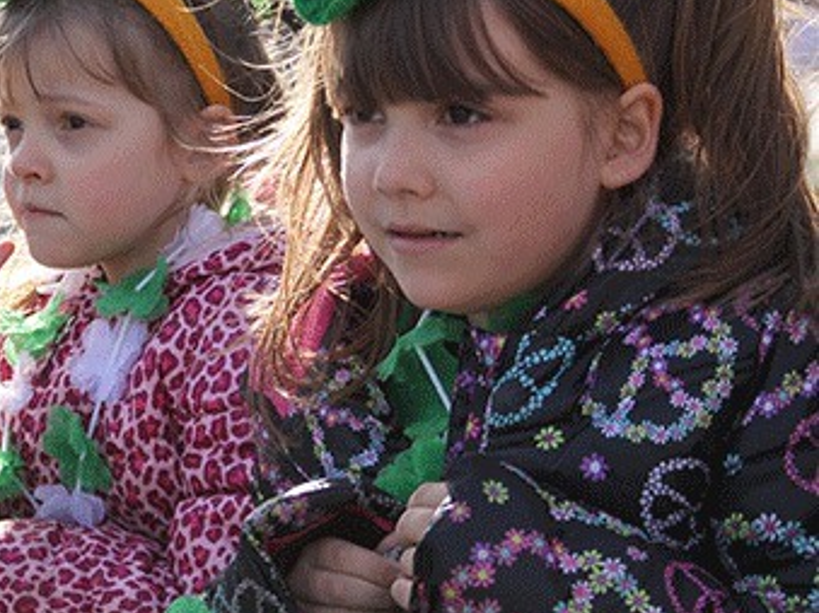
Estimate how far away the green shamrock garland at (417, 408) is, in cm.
379.4
